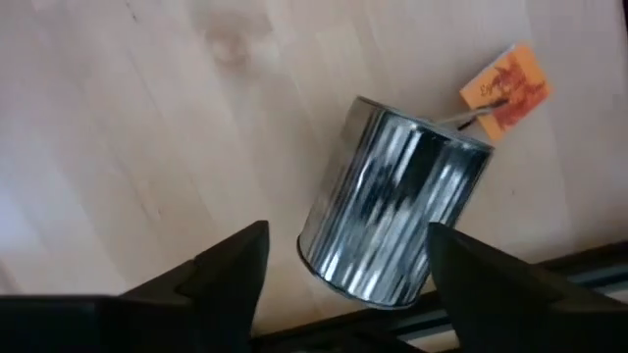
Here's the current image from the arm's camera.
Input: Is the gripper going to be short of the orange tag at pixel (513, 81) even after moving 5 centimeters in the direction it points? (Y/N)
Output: Y
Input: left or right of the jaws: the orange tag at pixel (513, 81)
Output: right
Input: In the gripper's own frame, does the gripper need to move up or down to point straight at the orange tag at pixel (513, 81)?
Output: up
